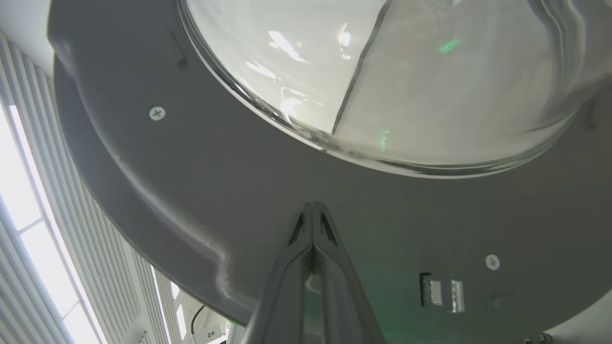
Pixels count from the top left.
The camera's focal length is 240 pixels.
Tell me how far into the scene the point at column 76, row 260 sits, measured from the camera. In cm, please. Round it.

approximately 174 cm

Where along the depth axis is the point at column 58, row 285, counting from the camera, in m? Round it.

approximately 1.64 m

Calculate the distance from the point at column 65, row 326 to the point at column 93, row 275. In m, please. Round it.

approximately 0.40 m

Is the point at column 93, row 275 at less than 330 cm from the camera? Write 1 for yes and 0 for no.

1

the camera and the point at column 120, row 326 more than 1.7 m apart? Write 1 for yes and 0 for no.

1

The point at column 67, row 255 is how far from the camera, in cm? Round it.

approximately 168 cm

